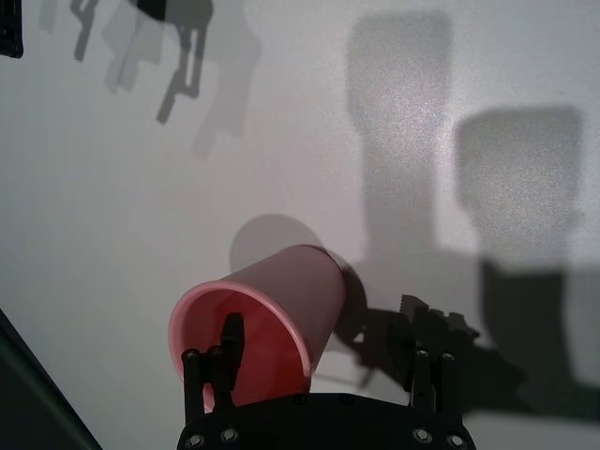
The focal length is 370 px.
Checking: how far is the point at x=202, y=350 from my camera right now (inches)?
About 6.8 inches.
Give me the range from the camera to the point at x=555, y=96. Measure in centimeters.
About 15.8 centimeters.
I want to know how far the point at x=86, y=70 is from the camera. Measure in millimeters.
About 257 millimeters.
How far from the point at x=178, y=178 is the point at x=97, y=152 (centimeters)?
About 7.5 centimeters.
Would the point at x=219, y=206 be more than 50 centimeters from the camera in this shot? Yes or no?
No.
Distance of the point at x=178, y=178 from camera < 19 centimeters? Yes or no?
No.
